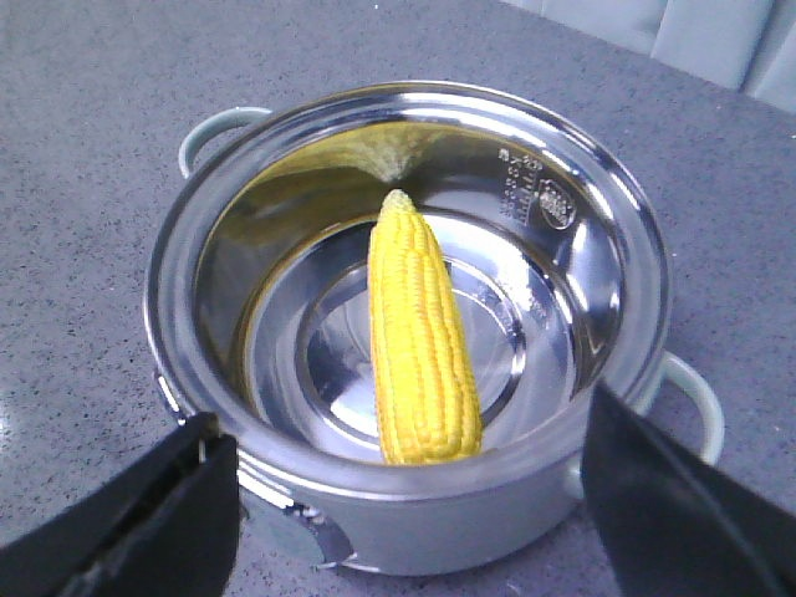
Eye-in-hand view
The pot at (x=622, y=238) is placed, relative to the yellow corn, to the right in this shot.
The way the yellow corn must go, vertically in the frame, to land at the pot at (x=622, y=238) is up.
